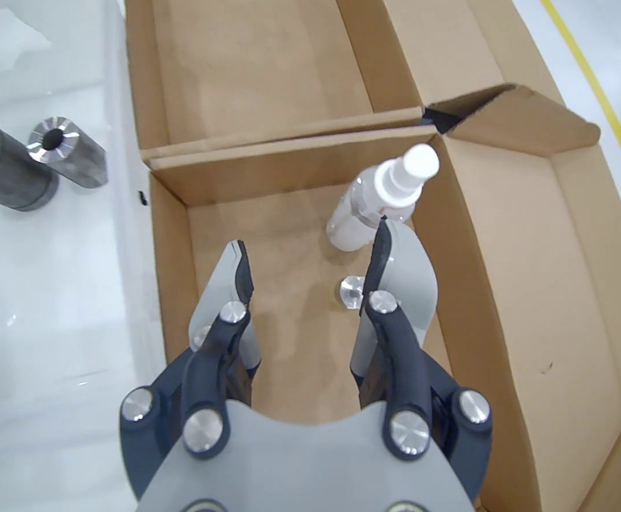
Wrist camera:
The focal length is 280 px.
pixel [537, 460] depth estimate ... 0.18 m
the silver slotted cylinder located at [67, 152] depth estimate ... 0.19 m
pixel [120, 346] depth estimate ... 0.23 m
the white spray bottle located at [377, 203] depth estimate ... 0.15 m
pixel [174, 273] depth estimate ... 0.20 m
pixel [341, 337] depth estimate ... 0.24 m
